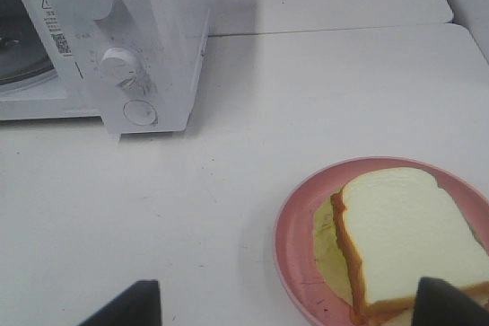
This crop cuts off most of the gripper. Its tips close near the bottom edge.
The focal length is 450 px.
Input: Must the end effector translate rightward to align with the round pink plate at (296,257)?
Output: yes
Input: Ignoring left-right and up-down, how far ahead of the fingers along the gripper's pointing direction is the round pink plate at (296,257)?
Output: 0.266 metres
